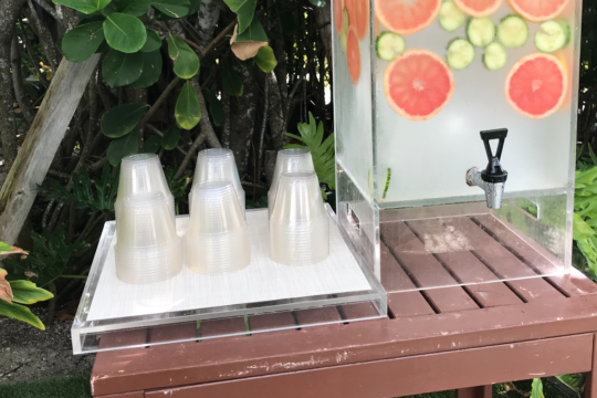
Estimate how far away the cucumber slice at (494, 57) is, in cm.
90.1
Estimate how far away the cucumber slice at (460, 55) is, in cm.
88.9
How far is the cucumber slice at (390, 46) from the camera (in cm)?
85.6
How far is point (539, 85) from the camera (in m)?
0.924
